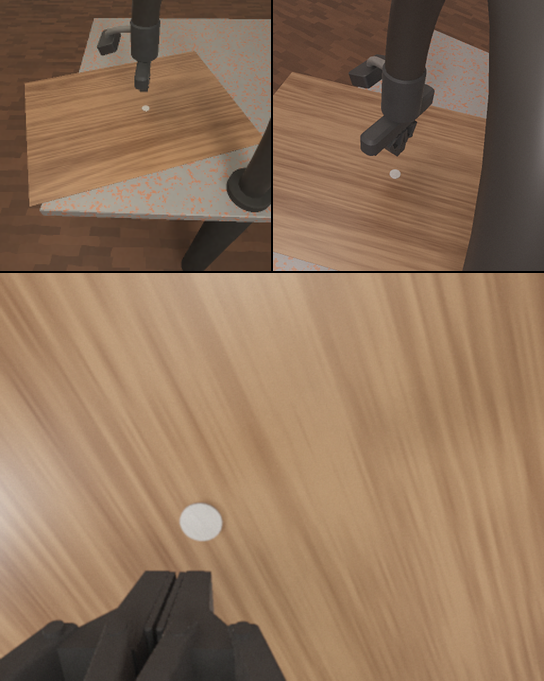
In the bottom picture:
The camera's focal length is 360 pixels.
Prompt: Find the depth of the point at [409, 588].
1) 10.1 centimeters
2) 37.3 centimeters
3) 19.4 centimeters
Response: 3

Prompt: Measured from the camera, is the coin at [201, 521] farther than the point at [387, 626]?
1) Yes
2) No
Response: 2

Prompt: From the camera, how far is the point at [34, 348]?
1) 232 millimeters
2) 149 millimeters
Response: 2

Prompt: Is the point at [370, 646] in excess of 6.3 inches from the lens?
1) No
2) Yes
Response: 2

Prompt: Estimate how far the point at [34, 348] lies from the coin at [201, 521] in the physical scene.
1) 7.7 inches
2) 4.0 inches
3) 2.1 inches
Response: 2

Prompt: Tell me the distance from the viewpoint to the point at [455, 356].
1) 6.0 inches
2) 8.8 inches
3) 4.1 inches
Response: 1

